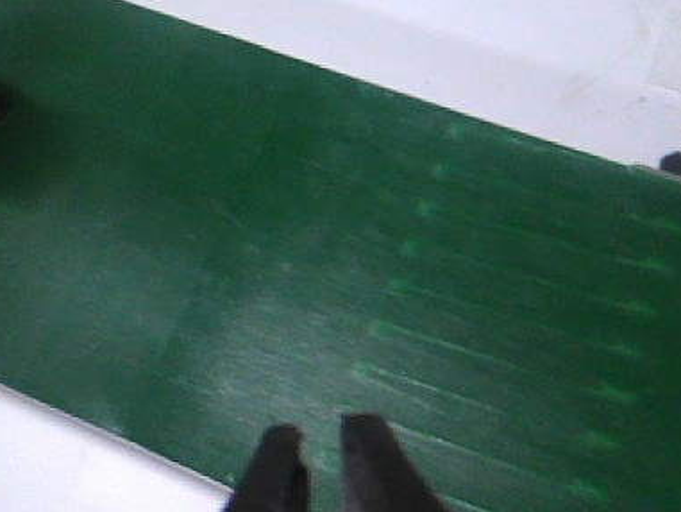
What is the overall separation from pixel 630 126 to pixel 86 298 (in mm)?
234

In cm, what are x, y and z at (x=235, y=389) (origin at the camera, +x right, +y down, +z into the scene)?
(-3.4, 4.2, 28.0)

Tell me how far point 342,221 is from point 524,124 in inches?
4.88

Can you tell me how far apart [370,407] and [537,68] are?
190 mm

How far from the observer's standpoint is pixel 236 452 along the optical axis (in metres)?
0.273

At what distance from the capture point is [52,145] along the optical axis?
316 mm

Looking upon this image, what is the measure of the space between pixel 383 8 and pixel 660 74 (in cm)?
12.6

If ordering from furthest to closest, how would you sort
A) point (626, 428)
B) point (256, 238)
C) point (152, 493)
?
point (152, 493), point (256, 238), point (626, 428)

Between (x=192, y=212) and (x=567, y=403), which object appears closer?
(x=567, y=403)

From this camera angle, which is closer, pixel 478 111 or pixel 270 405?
pixel 270 405

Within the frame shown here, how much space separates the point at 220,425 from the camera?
0.277 meters

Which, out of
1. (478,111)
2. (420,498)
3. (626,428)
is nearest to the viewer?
(420,498)

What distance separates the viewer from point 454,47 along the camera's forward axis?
1.306 ft

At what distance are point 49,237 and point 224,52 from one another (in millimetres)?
92

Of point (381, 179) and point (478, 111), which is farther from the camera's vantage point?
point (478, 111)

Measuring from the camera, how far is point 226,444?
0.900 ft

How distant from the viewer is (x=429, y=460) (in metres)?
0.268

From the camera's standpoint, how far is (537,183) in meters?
0.296

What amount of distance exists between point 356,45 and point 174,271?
0.524 feet

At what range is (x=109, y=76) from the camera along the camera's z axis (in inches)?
12.79

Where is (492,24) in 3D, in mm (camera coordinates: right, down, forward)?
(69, -105, 401)

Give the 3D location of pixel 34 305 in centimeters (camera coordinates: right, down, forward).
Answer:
(-10.3, 1.7, 29.5)

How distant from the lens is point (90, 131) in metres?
0.317
